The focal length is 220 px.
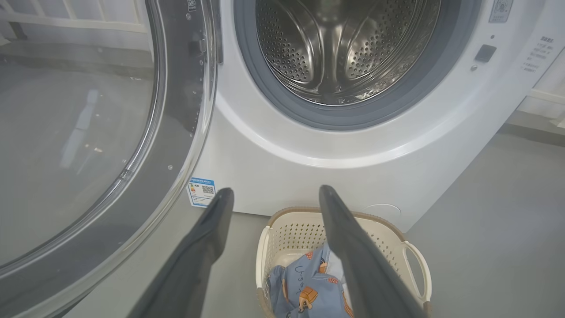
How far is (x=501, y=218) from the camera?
2.135 feet

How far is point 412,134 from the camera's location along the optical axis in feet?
1.25

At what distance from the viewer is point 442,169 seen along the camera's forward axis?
0.41 metres

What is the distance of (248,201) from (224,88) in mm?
270

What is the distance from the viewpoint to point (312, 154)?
0.43 metres

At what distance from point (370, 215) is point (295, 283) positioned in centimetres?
19.6

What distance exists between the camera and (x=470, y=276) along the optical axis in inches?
19.67

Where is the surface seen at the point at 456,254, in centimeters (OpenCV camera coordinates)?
(44.9, 25.9, 54.3)

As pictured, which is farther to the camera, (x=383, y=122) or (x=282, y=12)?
(x=282, y=12)

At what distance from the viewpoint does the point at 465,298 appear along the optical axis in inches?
18.09

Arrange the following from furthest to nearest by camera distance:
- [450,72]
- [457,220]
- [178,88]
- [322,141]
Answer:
1. [457,220]
2. [322,141]
3. [450,72]
4. [178,88]

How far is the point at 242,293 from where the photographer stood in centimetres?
42.8

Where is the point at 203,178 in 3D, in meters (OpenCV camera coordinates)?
(-0.167, 0.053, 0.467)

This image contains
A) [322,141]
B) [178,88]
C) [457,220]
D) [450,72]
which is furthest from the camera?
[457,220]

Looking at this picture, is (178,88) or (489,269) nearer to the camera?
(178,88)

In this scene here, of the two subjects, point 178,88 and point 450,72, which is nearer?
point 178,88

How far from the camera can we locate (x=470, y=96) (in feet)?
1.07

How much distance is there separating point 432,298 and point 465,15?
1.751 feet

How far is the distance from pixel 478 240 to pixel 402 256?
1.212 feet

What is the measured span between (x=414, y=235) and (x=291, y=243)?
1.126 ft

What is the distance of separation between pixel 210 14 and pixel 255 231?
45.4 centimetres

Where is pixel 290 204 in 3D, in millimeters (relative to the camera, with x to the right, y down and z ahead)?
(21, 120, 509)

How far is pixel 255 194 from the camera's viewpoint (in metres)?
0.49
